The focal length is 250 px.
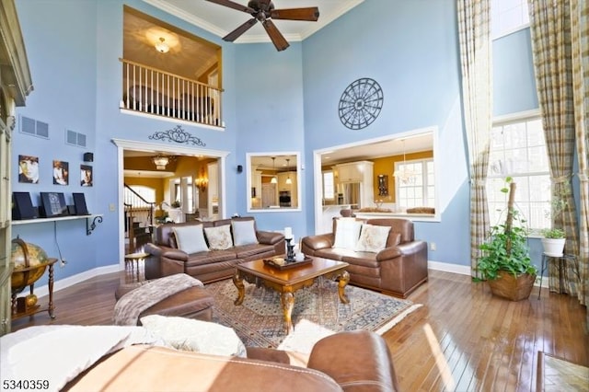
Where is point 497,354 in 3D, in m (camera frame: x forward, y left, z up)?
(1.91, -1.53, -1.20)

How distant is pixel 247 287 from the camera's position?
136 inches

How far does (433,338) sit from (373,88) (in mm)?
4380

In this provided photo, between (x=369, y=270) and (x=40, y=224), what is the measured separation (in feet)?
14.0

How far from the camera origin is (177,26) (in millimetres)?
5492

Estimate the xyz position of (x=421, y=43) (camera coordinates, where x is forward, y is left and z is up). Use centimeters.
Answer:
(433, -219, 261)

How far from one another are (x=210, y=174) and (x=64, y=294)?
478cm

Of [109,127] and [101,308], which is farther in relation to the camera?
[109,127]

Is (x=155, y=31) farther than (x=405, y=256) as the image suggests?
Yes

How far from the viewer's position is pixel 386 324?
2.38 metres

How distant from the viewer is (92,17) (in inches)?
168

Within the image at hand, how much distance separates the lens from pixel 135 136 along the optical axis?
4.83 m

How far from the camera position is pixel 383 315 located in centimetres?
255

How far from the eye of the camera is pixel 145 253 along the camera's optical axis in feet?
11.8

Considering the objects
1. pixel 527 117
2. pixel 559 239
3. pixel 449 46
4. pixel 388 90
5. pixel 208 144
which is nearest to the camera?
pixel 559 239

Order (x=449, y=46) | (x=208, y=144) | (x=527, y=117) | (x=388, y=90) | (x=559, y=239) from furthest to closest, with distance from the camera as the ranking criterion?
(x=208, y=144) → (x=388, y=90) → (x=449, y=46) → (x=527, y=117) → (x=559, y=239)

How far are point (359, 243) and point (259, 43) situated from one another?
5461 mm

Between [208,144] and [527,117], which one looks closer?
[527,117]

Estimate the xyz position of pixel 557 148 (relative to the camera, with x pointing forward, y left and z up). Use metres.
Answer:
(3.03, -3.15, 0.57)

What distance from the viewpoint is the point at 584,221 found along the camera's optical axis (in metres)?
2.63

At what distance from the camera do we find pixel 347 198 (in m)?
9.55

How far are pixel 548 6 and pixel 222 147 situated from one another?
18.9 ft

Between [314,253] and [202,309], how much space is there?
2188 millimetres
